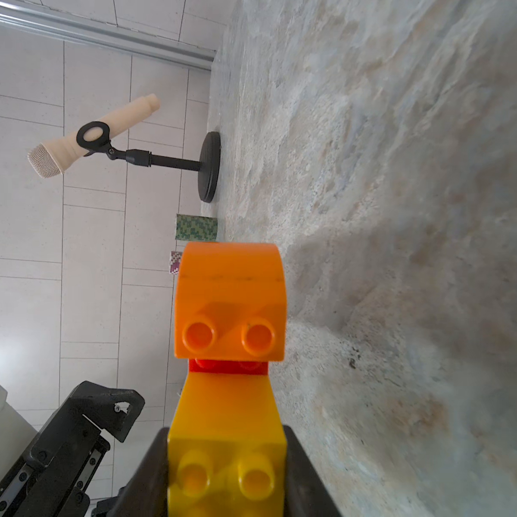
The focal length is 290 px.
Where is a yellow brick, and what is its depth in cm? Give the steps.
Pixel: (225, 440)
Edges: (168, 444), (286, 445)
Span in the image = √((286 - 168)² + (445 - 444)²) = 118 px
Physical span ≈ 3.3 cm
Depth = focal length · physical span / span in the image = 290 · 3.3 / 118 = 8.1 cm
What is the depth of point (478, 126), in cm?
10.5
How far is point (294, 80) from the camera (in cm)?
24.5
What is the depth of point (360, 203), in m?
0.16
